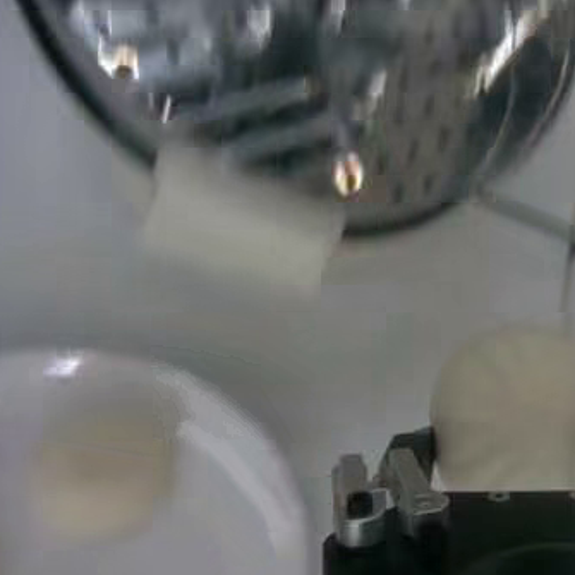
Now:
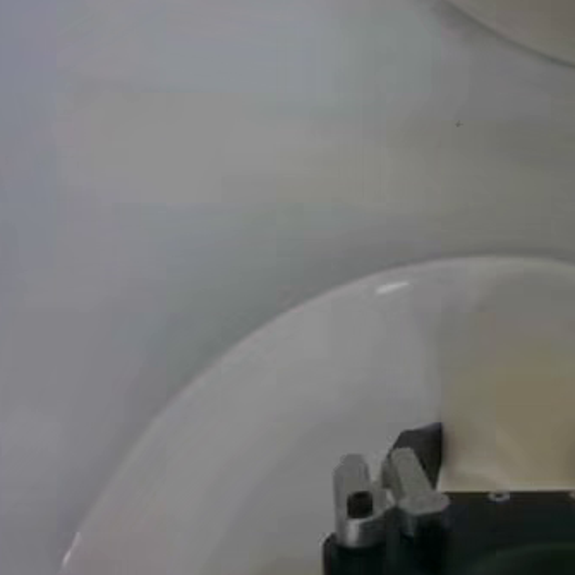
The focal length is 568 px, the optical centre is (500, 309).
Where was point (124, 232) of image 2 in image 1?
out of view
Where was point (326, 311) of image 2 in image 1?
out of view
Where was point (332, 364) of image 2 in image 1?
out of view
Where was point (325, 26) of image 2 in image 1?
[47, 199]
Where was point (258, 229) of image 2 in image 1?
out of view
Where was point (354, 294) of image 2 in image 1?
[4, 360]
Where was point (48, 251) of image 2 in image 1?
out of view
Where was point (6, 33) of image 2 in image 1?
out of view
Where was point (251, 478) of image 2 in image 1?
out of view
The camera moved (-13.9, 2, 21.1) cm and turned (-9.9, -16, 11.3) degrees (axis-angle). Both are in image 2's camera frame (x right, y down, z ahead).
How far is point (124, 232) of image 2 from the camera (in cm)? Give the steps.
Match in image 1: out of view, so can't triangulate
Depth by eye ≈ 21.0 cm
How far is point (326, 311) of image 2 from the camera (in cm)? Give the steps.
Match in image 1: out of view, so can't triangulate
Depth by eye ≈ 20.0 cm
